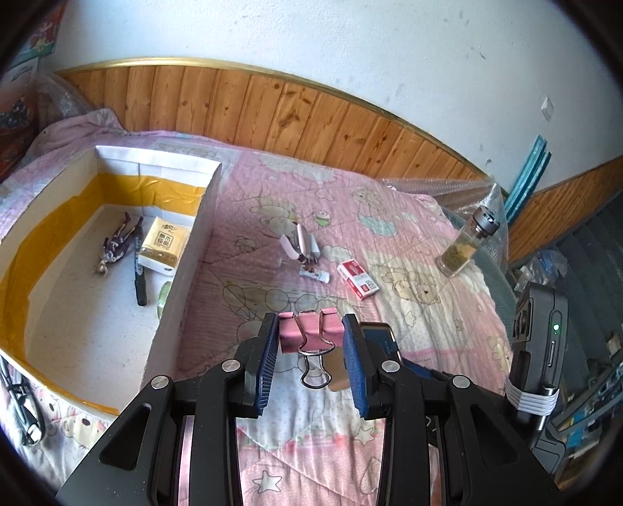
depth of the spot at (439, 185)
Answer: around 30.3 in
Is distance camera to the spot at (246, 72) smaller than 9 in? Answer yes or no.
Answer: no
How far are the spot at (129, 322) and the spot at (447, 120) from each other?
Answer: around 36.5 in
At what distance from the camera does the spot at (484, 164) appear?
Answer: around 28.2 in
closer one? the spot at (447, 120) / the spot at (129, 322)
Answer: the spot at (129, 322)
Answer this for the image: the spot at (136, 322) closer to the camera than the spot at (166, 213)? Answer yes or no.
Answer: yes
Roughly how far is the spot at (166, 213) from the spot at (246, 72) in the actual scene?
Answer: around 16.8 in
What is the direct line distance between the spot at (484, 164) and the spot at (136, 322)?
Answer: around 44.4 in
